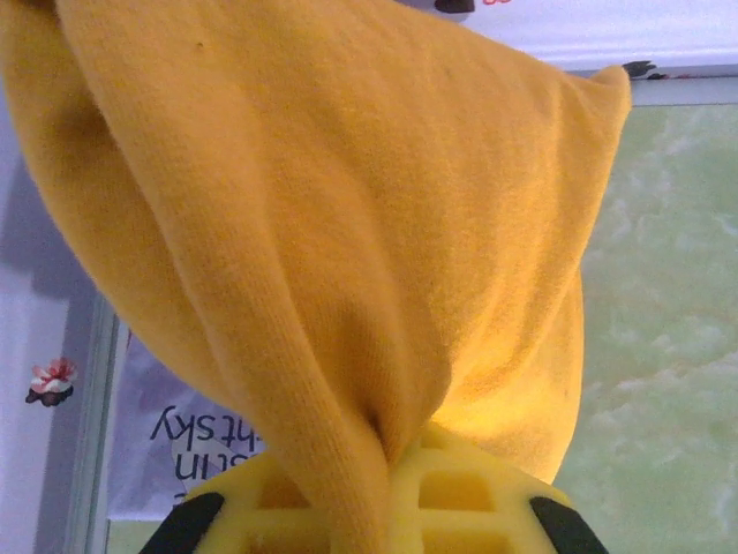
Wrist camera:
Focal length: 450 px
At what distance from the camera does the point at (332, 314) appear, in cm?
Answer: About 6.6 cm.
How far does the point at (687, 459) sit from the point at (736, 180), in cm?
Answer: About 17.9 cm.
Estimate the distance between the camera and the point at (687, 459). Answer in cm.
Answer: About 27.1 cm.
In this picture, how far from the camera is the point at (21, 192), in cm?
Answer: About 31.5 cm.
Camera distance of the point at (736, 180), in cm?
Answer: About 29.0 cm.
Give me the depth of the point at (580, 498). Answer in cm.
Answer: About 27.6 cm.
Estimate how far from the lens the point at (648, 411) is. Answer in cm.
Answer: About 27.7 cm.
